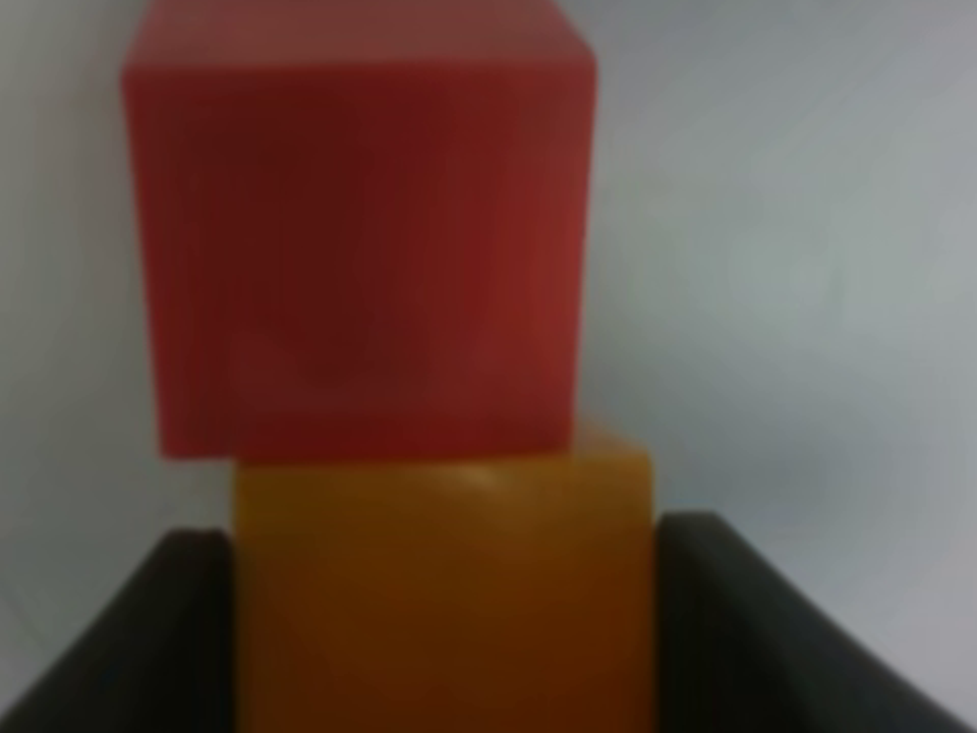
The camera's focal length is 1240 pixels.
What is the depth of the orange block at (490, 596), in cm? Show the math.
Real size ≈ 3.9 cm
Endpoints: (236, 600), (652, 595)
Apparent size = √((652 − 236)² + (600 − 595)²) = 416 px
Depth = focal length × real size / apparent size = 1240 × 3.9 / 416 = 11.6 cm
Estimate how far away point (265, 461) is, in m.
0.115
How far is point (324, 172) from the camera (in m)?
0.104
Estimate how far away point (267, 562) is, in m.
0.115
